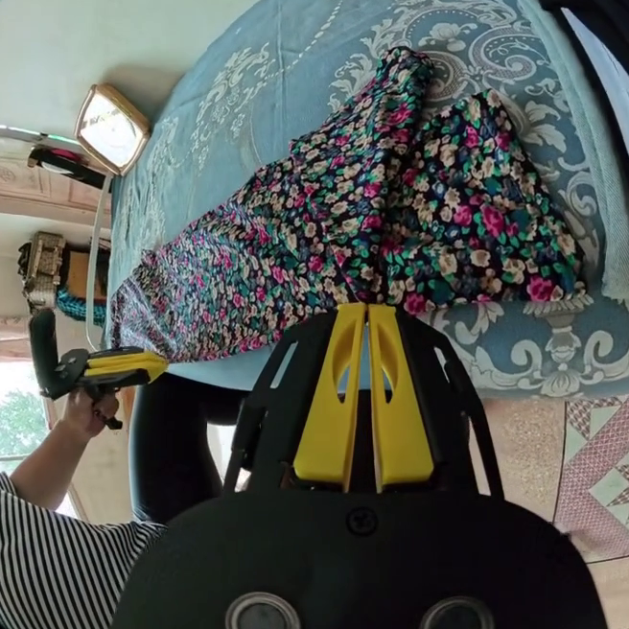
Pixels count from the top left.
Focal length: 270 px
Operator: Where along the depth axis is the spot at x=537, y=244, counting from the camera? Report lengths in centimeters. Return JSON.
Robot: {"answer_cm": 14.7}
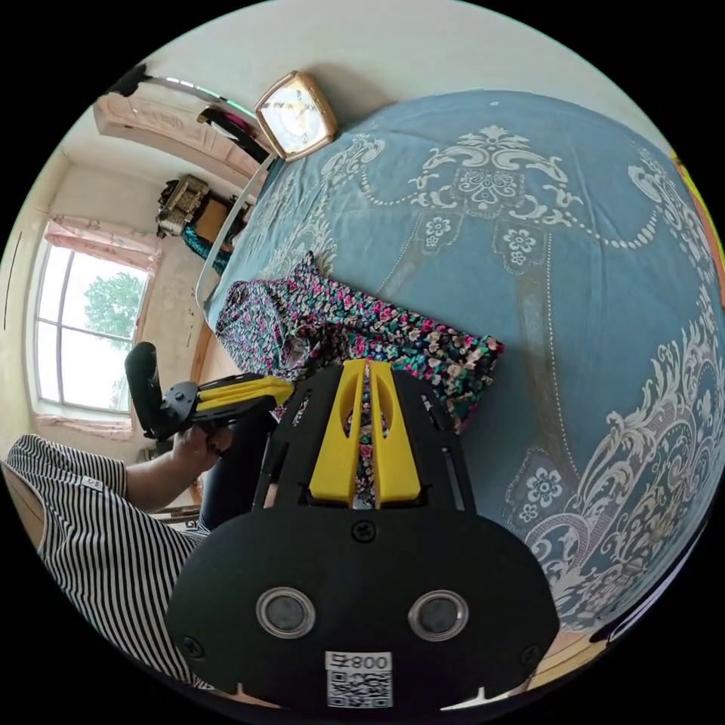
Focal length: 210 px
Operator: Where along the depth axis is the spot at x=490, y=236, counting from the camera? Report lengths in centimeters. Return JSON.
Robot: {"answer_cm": 24.3}
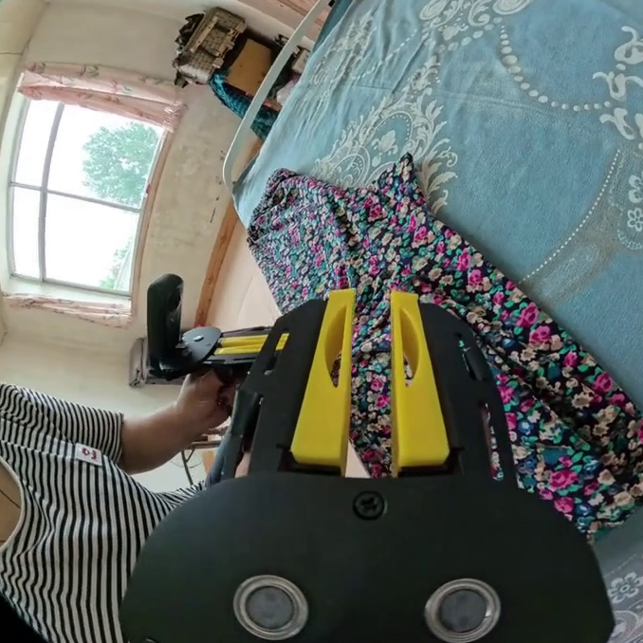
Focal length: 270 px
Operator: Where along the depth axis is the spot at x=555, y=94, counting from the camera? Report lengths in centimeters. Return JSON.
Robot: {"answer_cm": 15.1}
